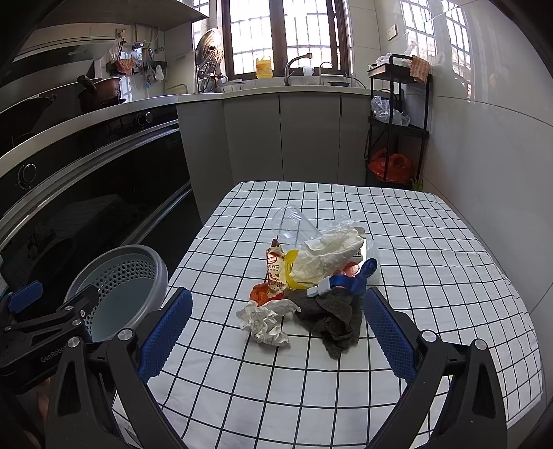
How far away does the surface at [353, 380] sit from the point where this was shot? Maybe 193 millimetres.
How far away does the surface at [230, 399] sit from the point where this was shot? Maybe 185 millimetres.
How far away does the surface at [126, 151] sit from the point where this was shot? Maybe 501 millimetres.
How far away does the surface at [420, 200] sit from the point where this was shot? Maybe 529 millimetres.
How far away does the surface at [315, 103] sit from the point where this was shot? Maybe 1038 millimetres.
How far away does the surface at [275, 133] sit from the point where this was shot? Maybe 1191 millimetres.
